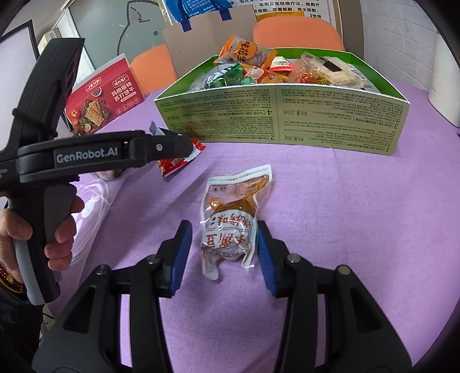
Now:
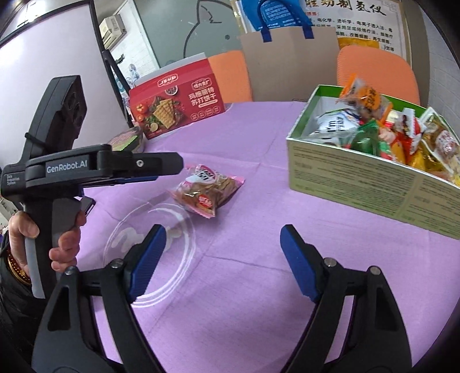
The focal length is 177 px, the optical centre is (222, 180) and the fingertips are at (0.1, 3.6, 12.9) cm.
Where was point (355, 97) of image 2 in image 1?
[231, 54]
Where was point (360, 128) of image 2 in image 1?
[224, 74]
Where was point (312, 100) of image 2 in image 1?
[198, 68]
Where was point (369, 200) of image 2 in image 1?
[239, 130]
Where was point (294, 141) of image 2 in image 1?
[158, 100]
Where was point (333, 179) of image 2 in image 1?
[198, 121]
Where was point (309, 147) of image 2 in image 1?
[169, 101]
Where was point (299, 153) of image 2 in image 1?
[165, 109]
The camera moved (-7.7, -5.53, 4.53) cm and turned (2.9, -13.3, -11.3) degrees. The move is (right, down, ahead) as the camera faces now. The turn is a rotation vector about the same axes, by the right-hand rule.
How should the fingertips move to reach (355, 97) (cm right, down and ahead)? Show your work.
Match in image 1: (231, 54)
Lens distortion: too large to triangulate
Depth: about 16.1 cm
Right of the camera: about 17.2 cm
Down from the camera: about -10.7 cm
Offset = (right, down, depth) - fingertips = (17.2, -10.7, 16.1) - (0.1, 3.6, 12.9) = (17.1, -14.3, 3.2) cm
Between the fingers? no
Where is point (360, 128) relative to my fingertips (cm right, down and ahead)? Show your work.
Match in image 1: (224, 74)
Lens distortion: too large to triangulate
Depth: about 13.7 cm
Right of the camera: about 14.4 cm
Down from the camera: about -5.5 cm
Offset = (right, down, depth) - fingertips = (14.4, -5.5, 13.7) - (0.1, 3.6, 12.9) = (14.3, -9.1, 0.8) cm
Between the fingers? no
